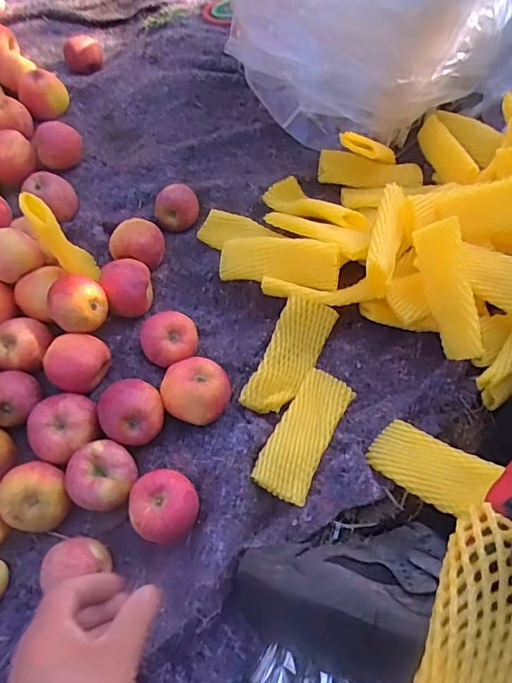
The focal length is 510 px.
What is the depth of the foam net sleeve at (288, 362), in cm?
61.5
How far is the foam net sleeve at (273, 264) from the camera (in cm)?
63.4
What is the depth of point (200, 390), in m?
0.566
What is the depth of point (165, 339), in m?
0.599
